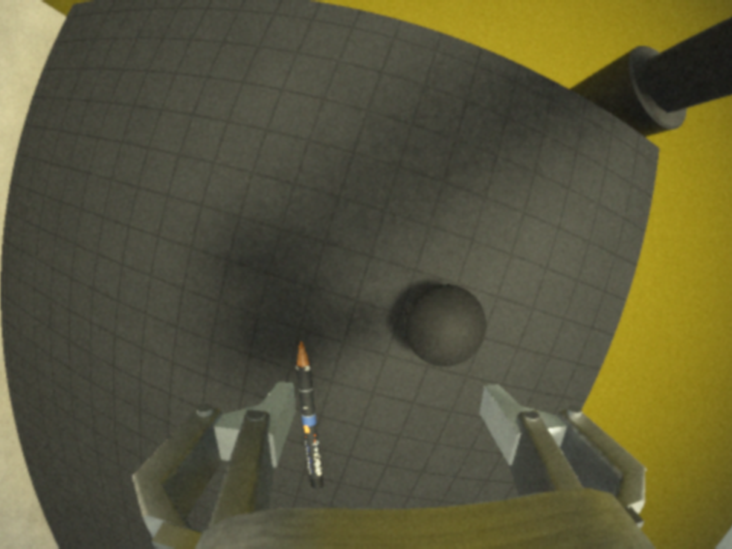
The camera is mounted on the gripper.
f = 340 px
Would the marker @ (308, 418) be more than 20 cm from the camera in this shot? Yes or no?
Yes.
How far is pixel (214, 177) from where the picture was taken? Roughly is fine.
About 24 cm.
Tell me the distance between the camera and the ball @ (446, 325). Roughly is fine.
About 20 cm.
which one closer to camera, pixel (636, 151) or pixel (687, 427)?
Pixel (636, 151).
Is pixel (438, 189) more distant from the camera than 10 cm? Yes or no?
Yes.
Distance, the marker @ (308, 418) to pixel (687, 427)? Roughly is fine.
About 198 cm.
Looking at this photo, is pixel (484, 29) or pixel (327, 128) farther from where the picture was taken?
Pixel (484, 29).
At what distance from the camera does pixel (359, 383) appear? Roughly is fine.
About 26 cm.
